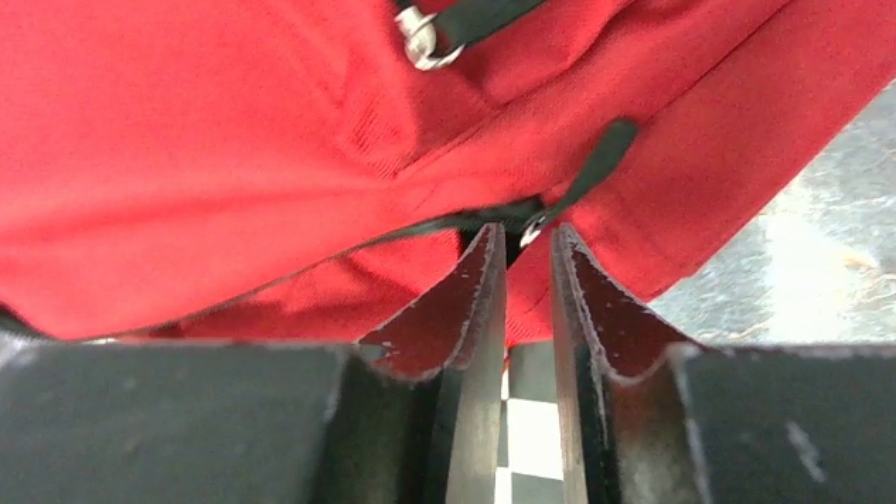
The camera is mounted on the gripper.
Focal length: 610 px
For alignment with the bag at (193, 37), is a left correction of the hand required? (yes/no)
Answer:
Yes
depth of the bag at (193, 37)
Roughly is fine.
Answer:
19 cm
